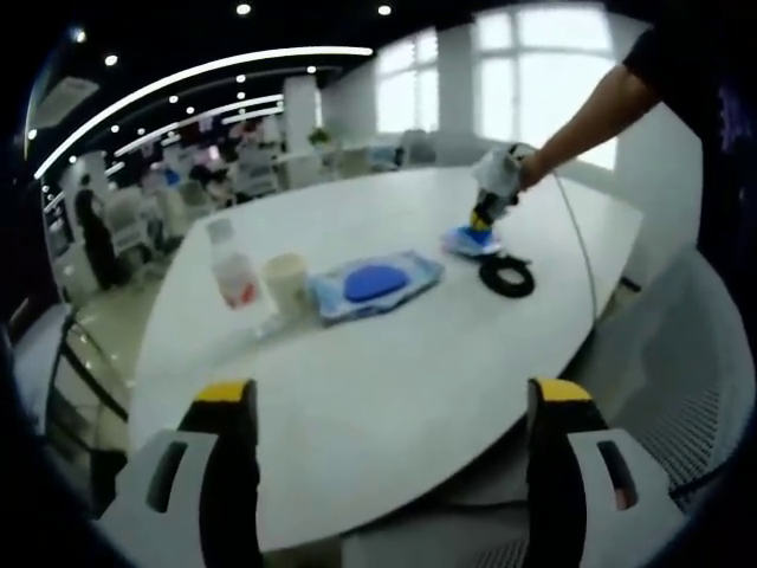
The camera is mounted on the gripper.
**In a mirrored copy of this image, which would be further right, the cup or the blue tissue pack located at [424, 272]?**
the cup

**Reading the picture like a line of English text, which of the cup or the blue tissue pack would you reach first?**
the cup

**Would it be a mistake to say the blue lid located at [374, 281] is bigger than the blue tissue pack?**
yes

